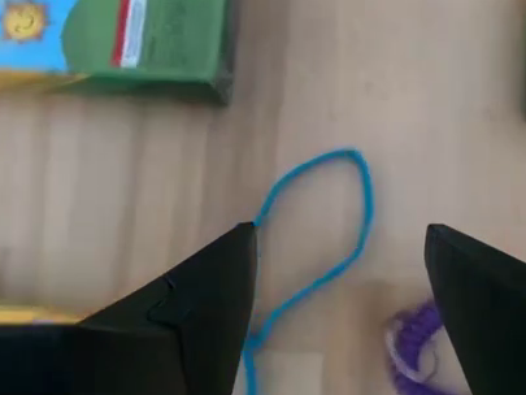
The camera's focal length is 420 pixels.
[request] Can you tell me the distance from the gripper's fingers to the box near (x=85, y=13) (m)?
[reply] roughly 0.107 m
